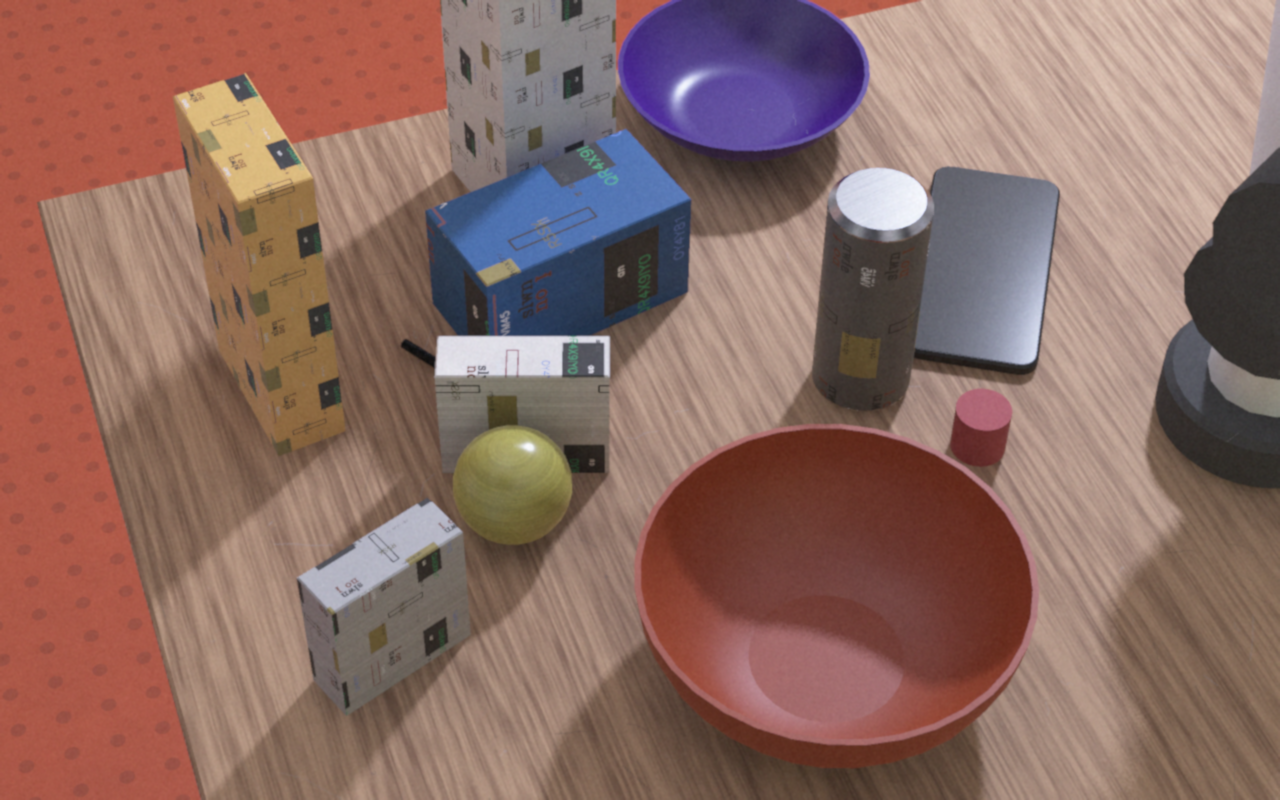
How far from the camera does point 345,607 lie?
1056 millimetres

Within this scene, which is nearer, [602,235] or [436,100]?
[602,235]

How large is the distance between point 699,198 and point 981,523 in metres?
0.316

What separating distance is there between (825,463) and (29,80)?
171.0cm

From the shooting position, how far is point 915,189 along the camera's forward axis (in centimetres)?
116.6

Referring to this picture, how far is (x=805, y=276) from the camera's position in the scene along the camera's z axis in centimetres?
131.4

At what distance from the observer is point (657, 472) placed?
3.989 feet

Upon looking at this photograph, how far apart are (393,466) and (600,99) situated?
24.1cm

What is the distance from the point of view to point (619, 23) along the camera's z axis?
2.705m

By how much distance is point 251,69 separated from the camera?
104.08 inches

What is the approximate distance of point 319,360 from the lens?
118.5 centimetres

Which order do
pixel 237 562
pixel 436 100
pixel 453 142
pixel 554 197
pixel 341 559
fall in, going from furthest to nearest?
pixel 436 100 → pixel 453 142 → pixel 554 197 → pixel 237 562 → pixel 341 559

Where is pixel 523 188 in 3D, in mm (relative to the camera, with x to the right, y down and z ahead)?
(-63, -114, 1254)

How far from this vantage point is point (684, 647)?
111.5cm

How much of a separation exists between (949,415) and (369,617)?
1.144 ft

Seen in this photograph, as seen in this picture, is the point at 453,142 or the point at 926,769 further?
the point at 453,142

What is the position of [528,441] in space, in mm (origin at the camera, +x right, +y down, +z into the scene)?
(-55, 21, 1152)
